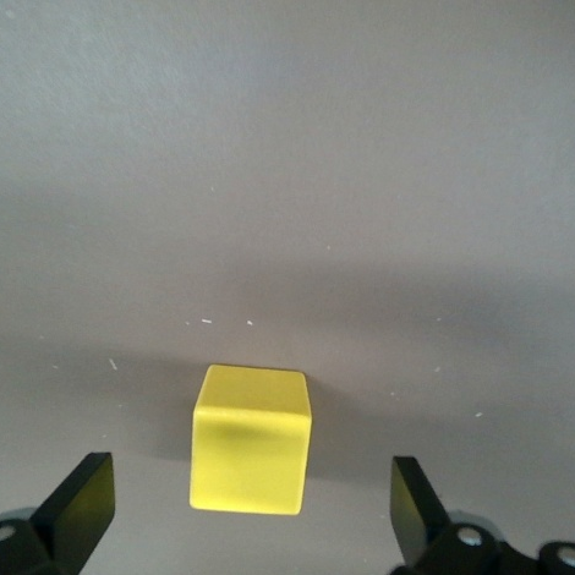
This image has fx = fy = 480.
Query: Please estimate the fingertips' distance from the block.
a: 17.9 centimeters
b: 3.8 centimeters
c: 39.0 centimeters
d: 8.2 centimeters
Result: b
